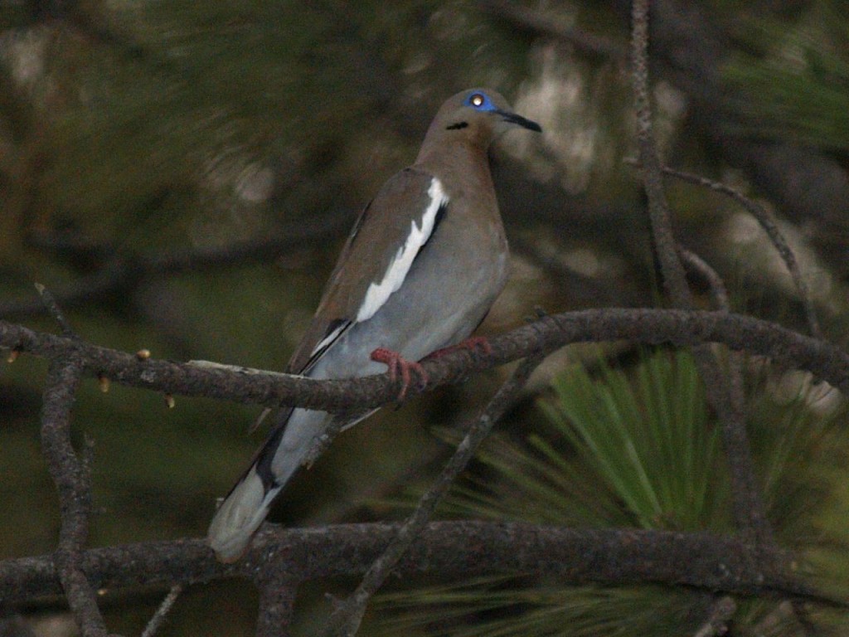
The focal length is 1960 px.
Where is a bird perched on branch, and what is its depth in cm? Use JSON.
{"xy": [392, 292], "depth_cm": 102.9}
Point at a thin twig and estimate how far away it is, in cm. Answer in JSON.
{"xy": [770, 233], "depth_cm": 86.8}
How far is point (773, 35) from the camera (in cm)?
93.3
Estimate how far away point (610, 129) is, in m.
1.17
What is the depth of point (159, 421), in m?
1.02
